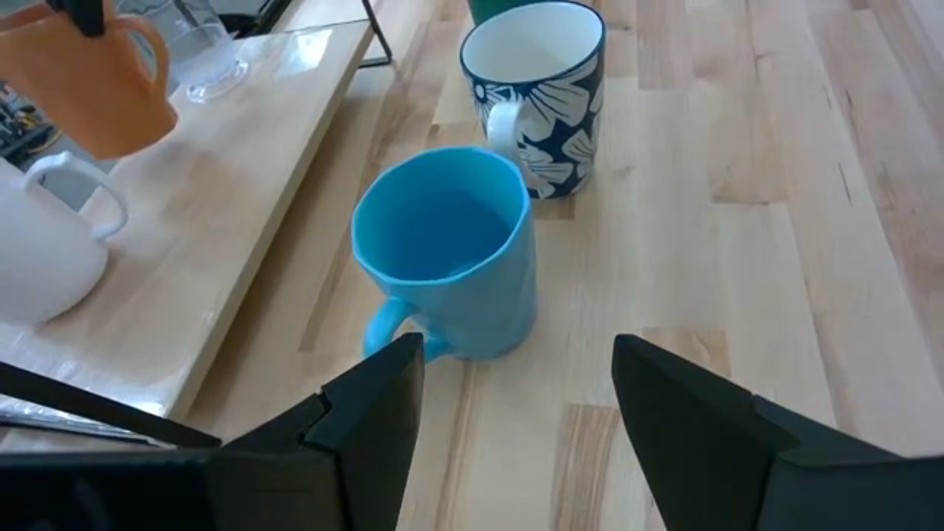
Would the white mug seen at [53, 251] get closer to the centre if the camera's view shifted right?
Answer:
No
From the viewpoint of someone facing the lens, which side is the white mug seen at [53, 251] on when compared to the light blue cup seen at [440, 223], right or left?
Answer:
Right
